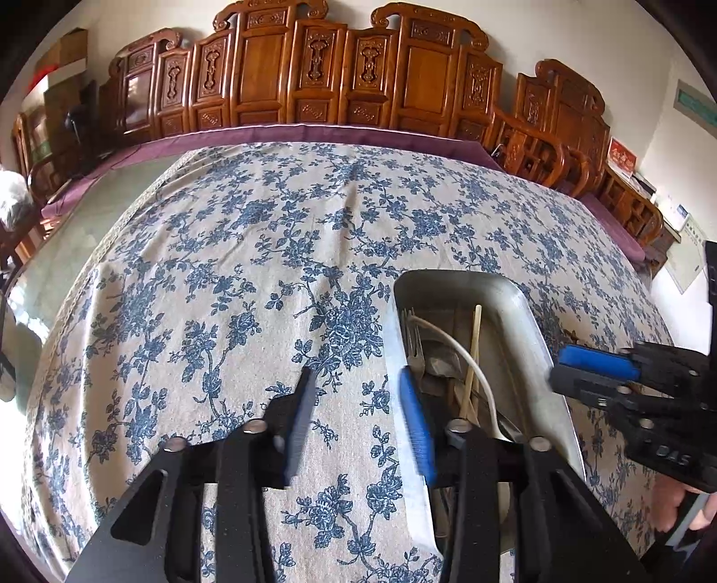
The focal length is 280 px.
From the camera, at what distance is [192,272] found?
0.844 feet

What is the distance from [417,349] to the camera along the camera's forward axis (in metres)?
0.21

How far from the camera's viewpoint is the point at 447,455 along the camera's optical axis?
6.9 cm

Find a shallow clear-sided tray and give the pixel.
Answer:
[516, 296]

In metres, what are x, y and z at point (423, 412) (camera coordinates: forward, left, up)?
(0.087, -0.022, -0.036)

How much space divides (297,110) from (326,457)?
1235 mm

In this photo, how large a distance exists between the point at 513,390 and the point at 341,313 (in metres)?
0.17

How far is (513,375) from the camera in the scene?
0.718 feet

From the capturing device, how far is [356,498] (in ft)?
0.50

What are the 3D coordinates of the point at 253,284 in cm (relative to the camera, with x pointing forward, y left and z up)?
(25.7, 10.3, 2.0)

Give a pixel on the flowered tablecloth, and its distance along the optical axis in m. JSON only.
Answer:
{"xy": [269, 269], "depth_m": 0.267}

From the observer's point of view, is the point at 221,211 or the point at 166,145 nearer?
the point at 221,211

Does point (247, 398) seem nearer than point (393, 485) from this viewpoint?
No

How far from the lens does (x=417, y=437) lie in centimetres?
8.1

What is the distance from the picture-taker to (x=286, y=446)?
76mm

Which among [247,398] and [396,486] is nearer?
[396,486]

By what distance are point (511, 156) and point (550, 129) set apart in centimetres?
49.2

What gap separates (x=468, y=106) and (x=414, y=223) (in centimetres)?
103.5

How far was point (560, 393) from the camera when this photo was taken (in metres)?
0.12
